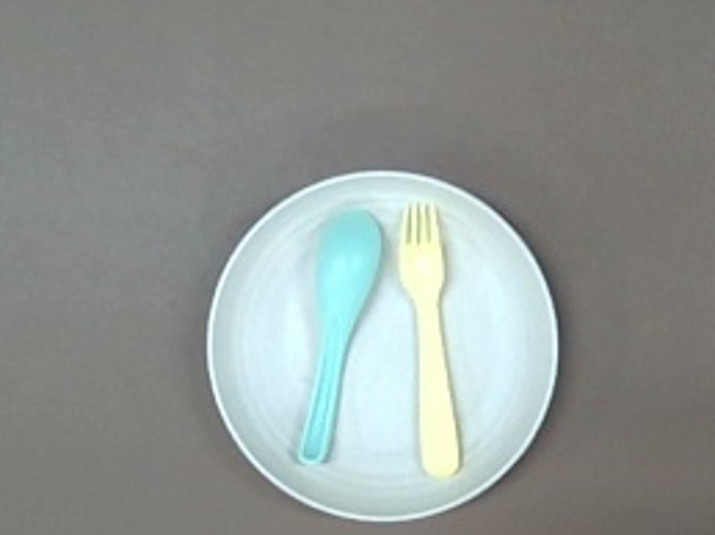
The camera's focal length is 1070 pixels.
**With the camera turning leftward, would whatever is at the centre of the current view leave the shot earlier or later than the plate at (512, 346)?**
Later

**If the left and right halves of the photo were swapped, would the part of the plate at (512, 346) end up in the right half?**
No

